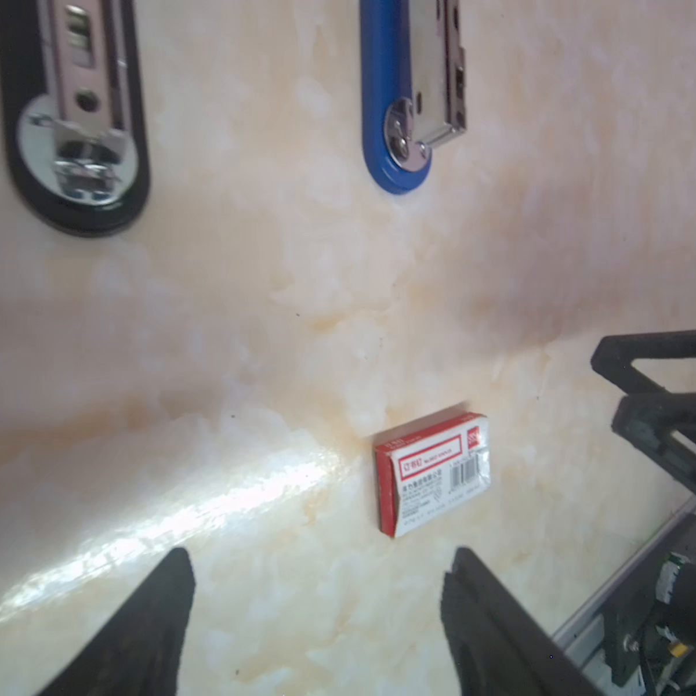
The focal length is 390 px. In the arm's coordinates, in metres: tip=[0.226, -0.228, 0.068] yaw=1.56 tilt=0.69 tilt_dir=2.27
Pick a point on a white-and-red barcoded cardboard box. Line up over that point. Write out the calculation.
White-and-red barcoded cardboard box: pixel (434, 465)
Spot straight below the gripper: (226, 486)
Gap right in the image: about 0.100 m
Gap up in the image: about -0.007 m, ignoring height (the point only appears above the landing spot because of the viewpoint)
Image right, in the arm's axes = (cos(yaw), sin(yaw)) = (cos(1.56), sin(1.56)) = (0.011, 1.000)
Image up, in the arm's axes = (-sin(yaw), cos(yaw)) = (-1.000, 0.011)
Move = gap right * image right + gap up * image up = 0.100 * (0.011, 1.000) + (-0.007) * (-1.000, 0.011) = (0.008, 0.100) m
New position = tip + move = (0.226, -0.228) + (0.008, 0.100) = (0.234, -0.128) m
Length of the move = sqrt(0.008^2 + 0.100^2) = 0.100 m
Lined up already (within 0.02 m)? 0.100 >= 0.02, so no
